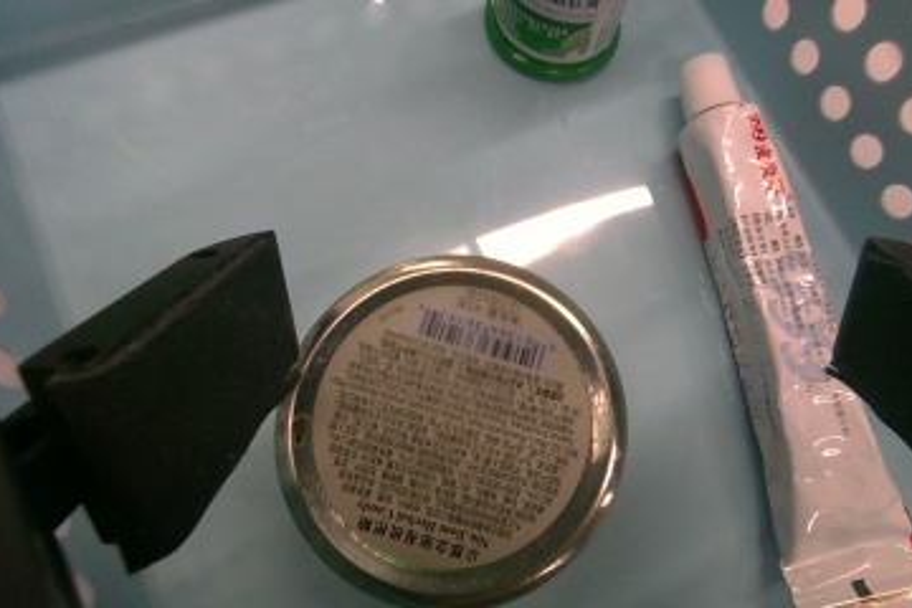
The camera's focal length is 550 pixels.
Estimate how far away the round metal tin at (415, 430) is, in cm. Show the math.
True span ≈ 6.6 cm
Endpoints: (277, 430), (624, 430)
Apparent span = 624 − 277 = 347 px
Distance from the camera = focal length × true span ÷ apparent span = 550 × 6.6 ÷ 347 = 10.5 cm
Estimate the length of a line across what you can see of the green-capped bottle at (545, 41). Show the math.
True span ≈ 3.6 cm
Endpoints: (490, 41), (619, 41)
Apparent span = 619 − 490 = 129 px
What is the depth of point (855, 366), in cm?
8.5
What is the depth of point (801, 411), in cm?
12.3
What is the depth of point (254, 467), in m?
0.12
